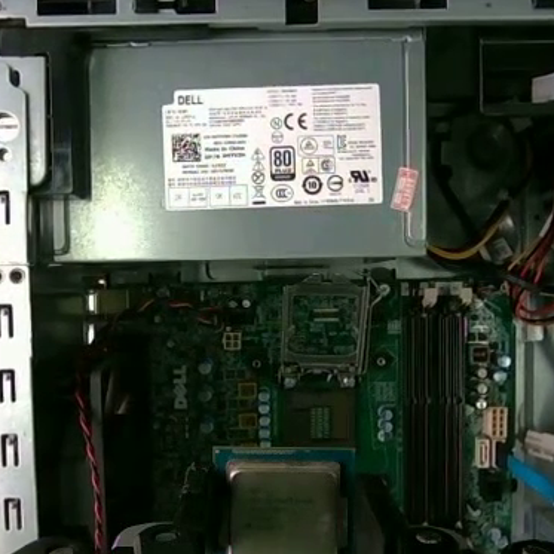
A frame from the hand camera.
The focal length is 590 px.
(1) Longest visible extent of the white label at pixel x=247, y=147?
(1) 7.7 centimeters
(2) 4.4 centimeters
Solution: (1) 7.7 centimeters
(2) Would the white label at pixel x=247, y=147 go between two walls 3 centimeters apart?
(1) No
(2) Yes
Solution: (1) No
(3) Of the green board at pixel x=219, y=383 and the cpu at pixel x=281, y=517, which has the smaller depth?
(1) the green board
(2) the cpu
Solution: (2) the cpu
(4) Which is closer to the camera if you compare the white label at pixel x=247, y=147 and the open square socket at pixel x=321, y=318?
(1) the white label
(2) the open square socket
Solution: (1) the white label
